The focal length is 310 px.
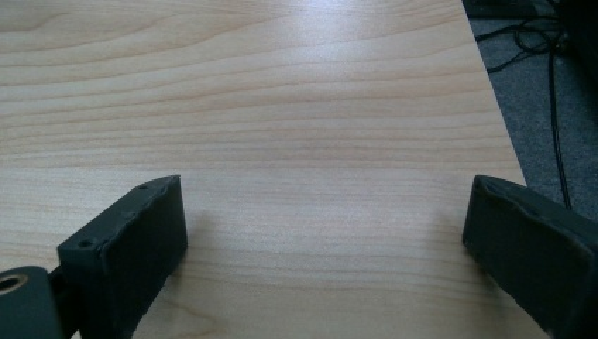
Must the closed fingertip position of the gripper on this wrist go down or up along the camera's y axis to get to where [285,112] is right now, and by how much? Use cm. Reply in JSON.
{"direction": "up", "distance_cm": 3.2}

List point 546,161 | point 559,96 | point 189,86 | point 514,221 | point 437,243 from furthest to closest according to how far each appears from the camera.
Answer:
point 559,96
point 546,161
point 189,86
point 437,243
point 514,221

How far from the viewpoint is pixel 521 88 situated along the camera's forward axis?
3.437 feet

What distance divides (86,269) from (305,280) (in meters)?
0.06

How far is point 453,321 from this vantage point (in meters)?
0.09

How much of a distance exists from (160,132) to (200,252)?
0.171 ft

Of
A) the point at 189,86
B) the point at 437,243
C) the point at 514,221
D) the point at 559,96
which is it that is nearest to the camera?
the point at 514,221

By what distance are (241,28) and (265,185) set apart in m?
0.08

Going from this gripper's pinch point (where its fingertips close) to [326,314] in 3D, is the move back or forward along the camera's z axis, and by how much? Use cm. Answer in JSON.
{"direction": "back", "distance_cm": 2.1}

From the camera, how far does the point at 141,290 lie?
0.225ft

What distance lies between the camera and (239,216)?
105 millimetres

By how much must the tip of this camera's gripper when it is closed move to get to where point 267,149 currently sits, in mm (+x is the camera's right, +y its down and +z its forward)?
(-21, -16, 5)

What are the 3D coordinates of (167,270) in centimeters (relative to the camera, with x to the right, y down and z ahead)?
(-3.4, 2.6, 7.9)

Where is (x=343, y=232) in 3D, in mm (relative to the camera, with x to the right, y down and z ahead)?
(15, 21, 102)

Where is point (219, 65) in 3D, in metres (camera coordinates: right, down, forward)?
(-0.035, -0.047, 0.137)

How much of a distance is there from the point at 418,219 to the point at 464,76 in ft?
0.24

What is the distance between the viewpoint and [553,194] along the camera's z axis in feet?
2.85

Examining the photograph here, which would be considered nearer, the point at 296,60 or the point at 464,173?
the point at 464,173

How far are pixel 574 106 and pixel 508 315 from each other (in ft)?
4.21

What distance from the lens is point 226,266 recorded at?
0.10 metres

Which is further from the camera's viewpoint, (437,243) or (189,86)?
(189,86)

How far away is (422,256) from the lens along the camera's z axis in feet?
0.32

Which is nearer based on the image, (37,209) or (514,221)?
(514,221)

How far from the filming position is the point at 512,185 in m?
0.08

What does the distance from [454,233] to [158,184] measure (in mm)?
93

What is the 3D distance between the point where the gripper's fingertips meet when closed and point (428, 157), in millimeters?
42

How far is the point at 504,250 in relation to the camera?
2.93 inches
